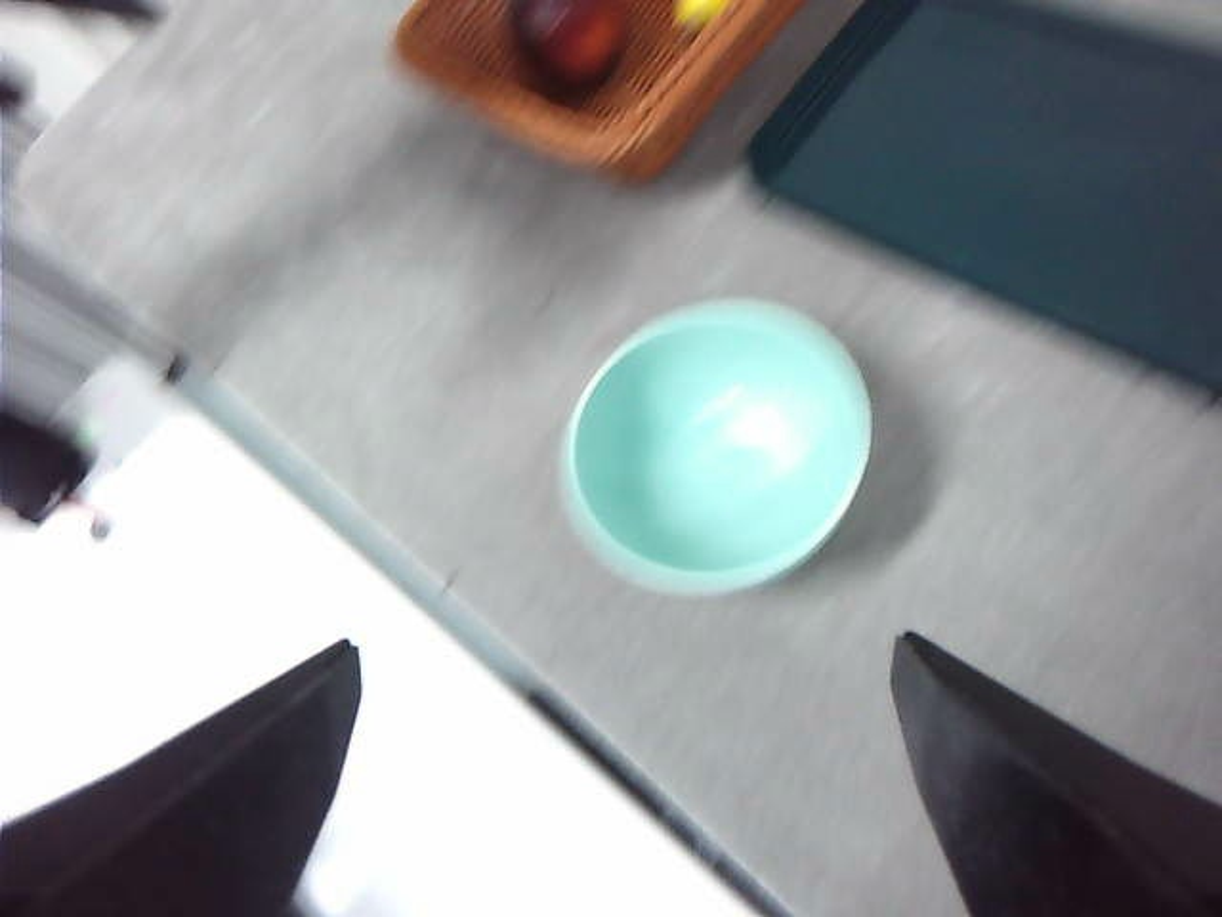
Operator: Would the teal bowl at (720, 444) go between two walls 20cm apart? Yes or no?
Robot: Yes.
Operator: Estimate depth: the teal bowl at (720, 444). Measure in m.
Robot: About 0.39m.
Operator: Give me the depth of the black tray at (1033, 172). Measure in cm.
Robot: About 39cm.
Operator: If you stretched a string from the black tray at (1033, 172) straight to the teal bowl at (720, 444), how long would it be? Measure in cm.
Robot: About 19cm.
